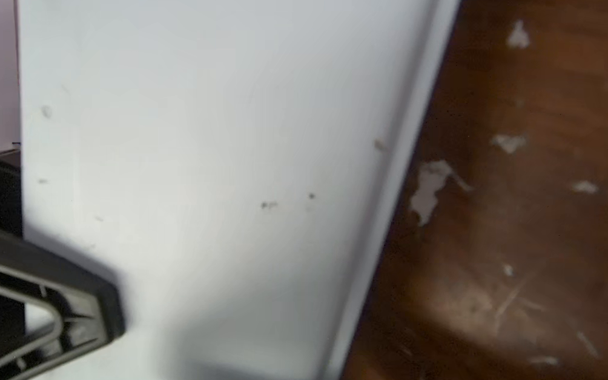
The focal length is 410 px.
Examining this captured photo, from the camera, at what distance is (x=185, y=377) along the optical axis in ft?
0.31

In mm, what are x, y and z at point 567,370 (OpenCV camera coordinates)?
(45, 30, 85)

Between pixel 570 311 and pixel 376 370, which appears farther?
pixel 376 370

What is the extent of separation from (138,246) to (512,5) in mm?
84

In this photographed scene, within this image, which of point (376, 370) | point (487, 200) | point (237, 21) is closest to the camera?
point (237, 21)

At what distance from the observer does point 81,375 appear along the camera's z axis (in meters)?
0.10

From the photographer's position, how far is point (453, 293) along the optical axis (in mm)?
97

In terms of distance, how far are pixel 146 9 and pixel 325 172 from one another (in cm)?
4.3

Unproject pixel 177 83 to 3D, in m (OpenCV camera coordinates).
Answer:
(-0.024, -0.019, 0.073)

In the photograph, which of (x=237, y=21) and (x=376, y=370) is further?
(x=376, y=370)

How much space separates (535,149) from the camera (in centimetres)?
8.3

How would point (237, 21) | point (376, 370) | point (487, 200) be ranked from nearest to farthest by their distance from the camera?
point (237, 21)
point (487, 200)
point (376, 370)

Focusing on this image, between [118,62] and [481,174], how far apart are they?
7.4cm

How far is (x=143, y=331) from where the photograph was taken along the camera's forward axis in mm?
95

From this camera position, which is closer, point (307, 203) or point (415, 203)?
point (307, 203)

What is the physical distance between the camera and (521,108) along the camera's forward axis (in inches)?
3.26

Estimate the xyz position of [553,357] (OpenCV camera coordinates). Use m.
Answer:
(0.043, 0.028, 0.086)

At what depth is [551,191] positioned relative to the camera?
8.2 cm

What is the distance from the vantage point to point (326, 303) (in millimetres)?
80

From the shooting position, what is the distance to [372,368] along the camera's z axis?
0.376 feet

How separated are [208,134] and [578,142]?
0.06 m

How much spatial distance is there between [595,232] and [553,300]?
0.53 inches

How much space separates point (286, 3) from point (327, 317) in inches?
2.08
